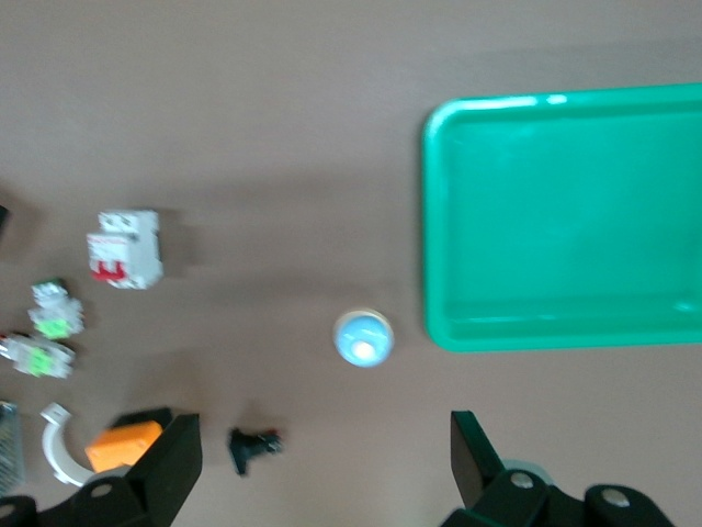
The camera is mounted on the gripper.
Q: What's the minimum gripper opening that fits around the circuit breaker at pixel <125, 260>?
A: approx. 6.8 cm
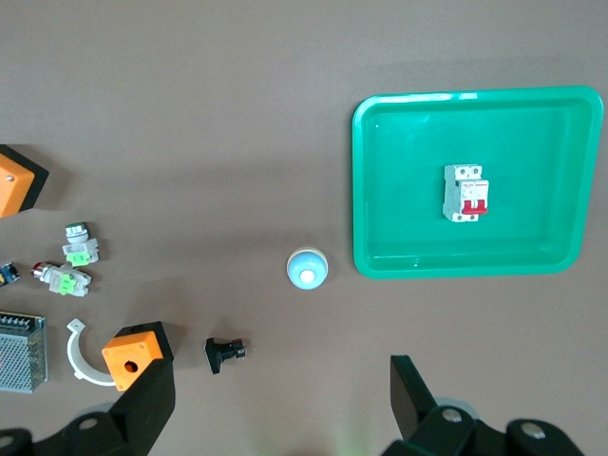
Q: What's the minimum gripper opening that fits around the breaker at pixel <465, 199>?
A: approx. 6.0 cm
